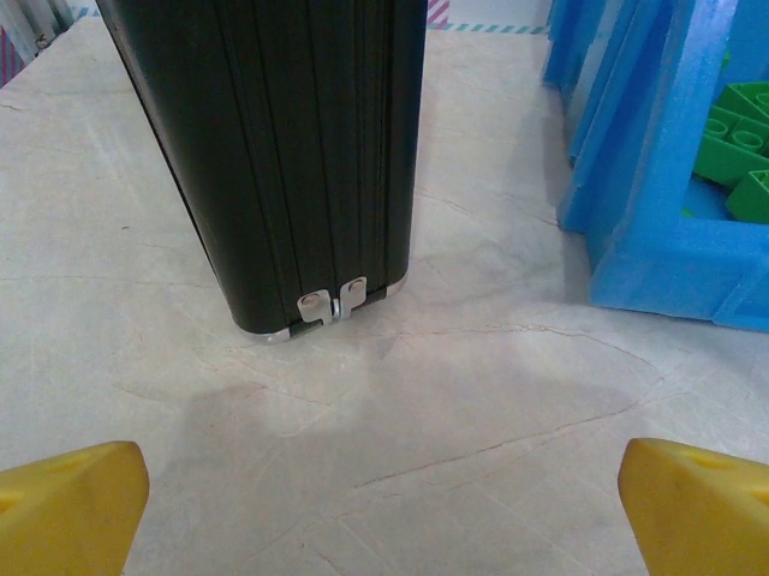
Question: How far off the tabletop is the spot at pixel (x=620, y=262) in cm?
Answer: 4.4

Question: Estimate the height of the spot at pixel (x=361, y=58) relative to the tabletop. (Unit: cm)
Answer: 10.4

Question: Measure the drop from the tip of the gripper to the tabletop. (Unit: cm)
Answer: 5.8

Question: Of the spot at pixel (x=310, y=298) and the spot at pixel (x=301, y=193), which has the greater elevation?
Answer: spot at pixel (x=301, y=193)

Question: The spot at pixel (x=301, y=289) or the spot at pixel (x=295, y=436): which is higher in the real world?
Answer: spot at pixel (x=301, y=289)

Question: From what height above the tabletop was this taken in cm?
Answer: 15.2

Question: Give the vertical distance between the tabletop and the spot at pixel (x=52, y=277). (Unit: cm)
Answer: 0.0

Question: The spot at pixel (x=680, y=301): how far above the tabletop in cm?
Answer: 2.7

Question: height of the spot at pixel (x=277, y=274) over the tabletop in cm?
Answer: 4.7

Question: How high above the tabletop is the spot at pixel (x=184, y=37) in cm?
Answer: 11.4

